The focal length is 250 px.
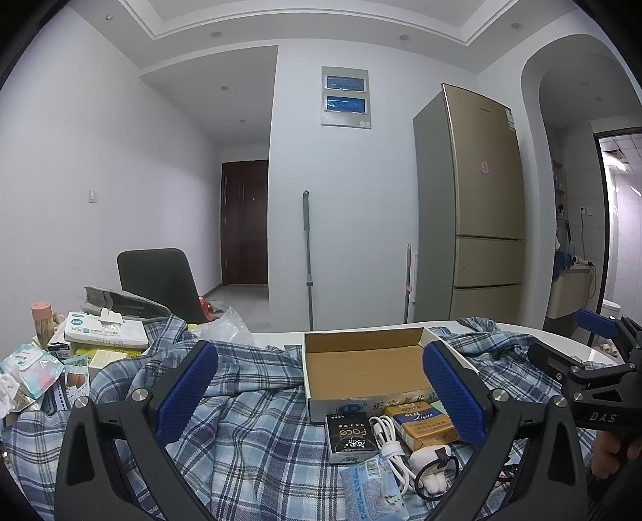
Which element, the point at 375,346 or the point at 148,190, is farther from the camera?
the point at 148,190

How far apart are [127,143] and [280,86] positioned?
1.341 meters

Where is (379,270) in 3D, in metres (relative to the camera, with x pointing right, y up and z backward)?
(0.371, -0.001, -1.521)

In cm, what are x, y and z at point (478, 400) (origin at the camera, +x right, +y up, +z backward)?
(5.3, -4.4, -6.2)

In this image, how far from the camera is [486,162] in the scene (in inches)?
37.71

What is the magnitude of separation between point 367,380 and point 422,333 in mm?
169

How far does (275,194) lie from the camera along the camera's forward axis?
142.4 cm

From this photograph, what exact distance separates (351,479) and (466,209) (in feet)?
3.819

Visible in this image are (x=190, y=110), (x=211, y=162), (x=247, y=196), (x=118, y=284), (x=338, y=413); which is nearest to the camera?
(x=338, y=413)

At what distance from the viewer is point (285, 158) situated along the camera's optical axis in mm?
1395

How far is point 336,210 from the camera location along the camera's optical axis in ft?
4.784

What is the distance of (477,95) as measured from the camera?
0.888 m

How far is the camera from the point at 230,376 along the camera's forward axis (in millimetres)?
297

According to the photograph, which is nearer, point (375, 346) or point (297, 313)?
point (375, 346)

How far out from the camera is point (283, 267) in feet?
4.871

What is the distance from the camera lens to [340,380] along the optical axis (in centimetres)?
34.7

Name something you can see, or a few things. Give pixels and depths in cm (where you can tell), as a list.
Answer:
- open cardboard box (361, 361): 40.2 cm
- black packet (350, 437): 21.0 cm
- coiled white cable (387, 435)
- tissue pack (106, 331)
- pale blue wrapped pack (371, 491)

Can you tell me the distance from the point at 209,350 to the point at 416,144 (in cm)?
168.2
